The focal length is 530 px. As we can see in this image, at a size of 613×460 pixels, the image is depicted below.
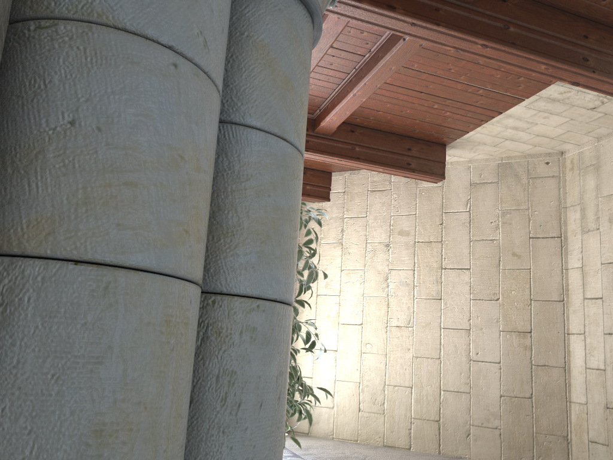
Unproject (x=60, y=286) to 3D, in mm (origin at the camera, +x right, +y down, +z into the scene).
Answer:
(-216, 27, 465)

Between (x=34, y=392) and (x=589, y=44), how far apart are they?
406 cm

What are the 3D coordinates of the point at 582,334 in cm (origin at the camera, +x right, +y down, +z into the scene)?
(276, 80, 530)

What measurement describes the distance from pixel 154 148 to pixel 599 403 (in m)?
5.57

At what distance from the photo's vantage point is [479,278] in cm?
593

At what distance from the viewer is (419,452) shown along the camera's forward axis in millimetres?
5794

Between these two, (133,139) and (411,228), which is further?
(411,228)

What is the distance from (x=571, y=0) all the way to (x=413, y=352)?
12.7 feet

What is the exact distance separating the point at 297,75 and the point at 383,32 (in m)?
3.43

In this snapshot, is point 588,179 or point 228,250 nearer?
point 228,250

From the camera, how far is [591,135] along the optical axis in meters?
5.38

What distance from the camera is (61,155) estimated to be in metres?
0.48

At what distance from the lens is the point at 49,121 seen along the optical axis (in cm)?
49

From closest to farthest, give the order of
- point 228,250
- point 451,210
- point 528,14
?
point 228,250
point 528,14
point 451,210

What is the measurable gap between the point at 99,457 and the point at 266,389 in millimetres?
271

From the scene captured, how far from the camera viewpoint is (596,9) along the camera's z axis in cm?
349

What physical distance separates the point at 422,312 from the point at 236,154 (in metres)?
5.66

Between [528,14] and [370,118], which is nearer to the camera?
[528,14]

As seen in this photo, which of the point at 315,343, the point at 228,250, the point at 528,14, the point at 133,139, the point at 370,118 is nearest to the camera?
the point at 133,139

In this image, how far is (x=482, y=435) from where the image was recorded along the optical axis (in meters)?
5.61

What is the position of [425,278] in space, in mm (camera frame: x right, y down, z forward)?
(1387, 274, 6189)

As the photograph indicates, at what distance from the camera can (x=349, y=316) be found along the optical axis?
21.3 feet

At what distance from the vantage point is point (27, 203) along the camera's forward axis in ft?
1.56
